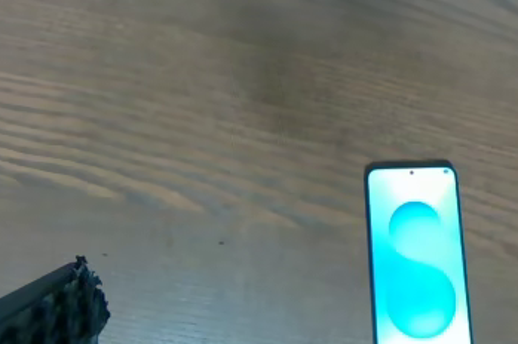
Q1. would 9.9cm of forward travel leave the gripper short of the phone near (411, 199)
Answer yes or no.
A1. yes

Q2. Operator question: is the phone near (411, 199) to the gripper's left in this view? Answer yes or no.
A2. no

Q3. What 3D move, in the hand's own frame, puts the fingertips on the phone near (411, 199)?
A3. 6.5cm right, 14.5cm down, 24.6cm forward

